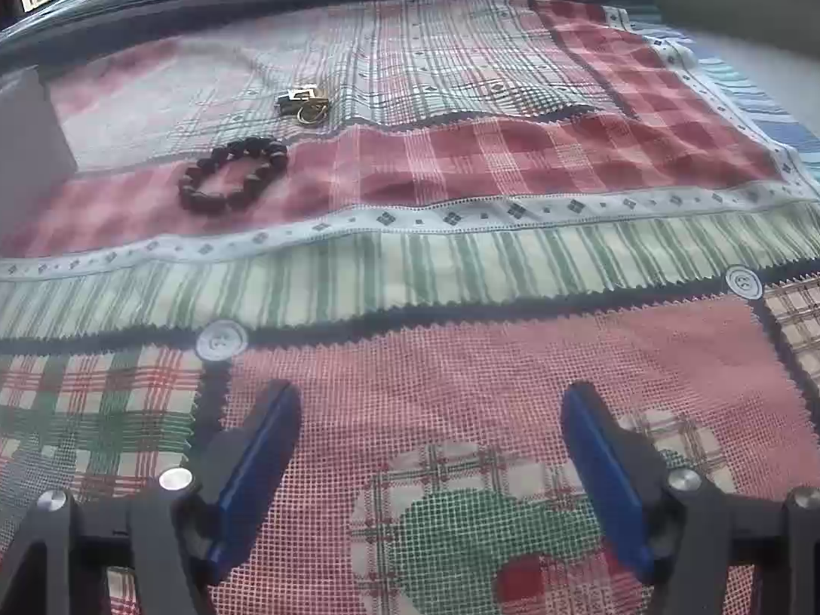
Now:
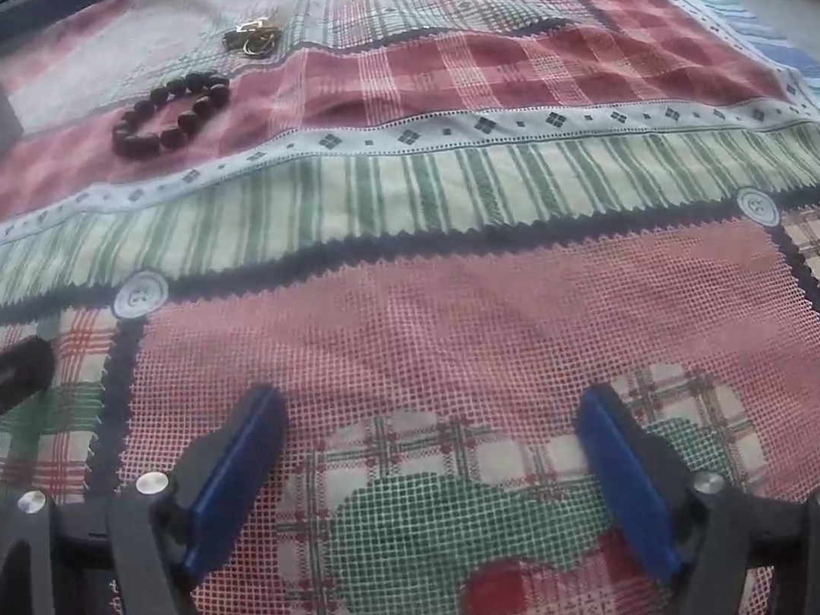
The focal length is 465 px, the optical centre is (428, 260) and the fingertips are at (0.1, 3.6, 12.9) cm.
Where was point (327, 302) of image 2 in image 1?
[390, 356]
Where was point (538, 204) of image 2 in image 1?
[559, 281]
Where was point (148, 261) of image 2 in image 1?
[226, 311]
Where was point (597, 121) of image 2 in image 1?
[610, 207]
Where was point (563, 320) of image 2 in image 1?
[579, 373]
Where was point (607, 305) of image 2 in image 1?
[613, 363]
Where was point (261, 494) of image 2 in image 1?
[336, 507]
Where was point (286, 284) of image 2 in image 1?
[354, 341]
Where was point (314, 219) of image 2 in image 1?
[377, 287]
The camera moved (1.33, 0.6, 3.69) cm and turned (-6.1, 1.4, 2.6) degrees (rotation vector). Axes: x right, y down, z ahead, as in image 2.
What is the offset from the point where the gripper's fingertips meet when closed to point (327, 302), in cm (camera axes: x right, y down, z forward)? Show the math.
Match in image 1: (390, 356)
Lens distortion: small
With the camera's turn undone = (390, 356) rotated by (6.1, -1.4, -2.6) degrees = (382, 307)
Disparity in x = 382 − 327 = 55 px
Pixels from centre = 382 − 428 = -46 px
Depth = (focal length × move right − pixels from centre × move ahead) / disparity = (465 × 1.33 − (-46) × 3.69) / 55 = (618.45 − (-169.74)) / 55 = 788.19 / 55 = 14.3 cm
Right of the camera = (x − centre x) × depth / focal length = (327 − 428) × 14.3 / 465 = -3.1 cm
Down from the camera = (y − centre y) × depth / focal length = (302 − 260) × 14.3 / 465 = 1.3 cm
Offset = (right, down, depth) − fingertips = (-3.1, 1.3, 14.3) − (0.1, 3.6, 12.9) = (-3.2, -2.3, 1.4) cm
Between the fingers? no
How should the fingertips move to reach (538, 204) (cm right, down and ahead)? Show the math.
Match in image 1: (559, 281)
Lens distortion: too large to triangulate
Depth by eye ≈ 16.3 cm
Right of the camera = (x − centre x) × depth / focal length = (538 − 428) × 16.3 / 465 = 3.9 cm
Down from the camera = (y − centre y) × depth / focal length = (204 − 260) × 16.3 / 465 = -2.0 cm
Offset = (right, down, depth) − fingertips = (3.9, -2.0, 16.3) − (0.1, 3.6, 12.9) = (3.8, -5.6, 3.4) cm
Between the fingers? no
